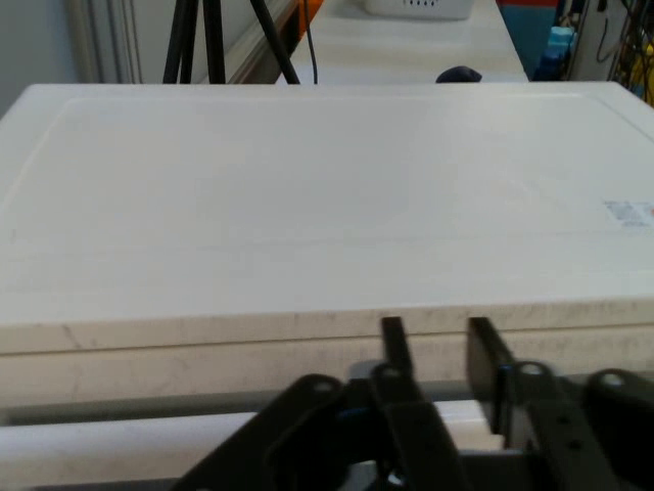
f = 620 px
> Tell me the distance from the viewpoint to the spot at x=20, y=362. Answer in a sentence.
The spot at x=20, y=362 sits 27.5 centimeters from the camera.
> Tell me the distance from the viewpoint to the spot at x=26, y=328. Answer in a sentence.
The spot at x=26, y=328 sits 26.6 centimeters from the camera.
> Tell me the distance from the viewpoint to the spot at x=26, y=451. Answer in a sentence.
The spot at x=26, y=451 sits 24.3 centimeters from the camera.
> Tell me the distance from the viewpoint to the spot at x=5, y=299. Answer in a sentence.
The spot at x=5, y=299 sits 27.8 centimeters from the camera.
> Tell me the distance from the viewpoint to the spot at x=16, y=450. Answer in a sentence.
The spot at x=16, y=450 sits 24.3 centimeters from the camera.
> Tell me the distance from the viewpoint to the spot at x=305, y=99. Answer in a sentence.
The spot at x=305, y=99 sits 51.8 centimeters from the camera.
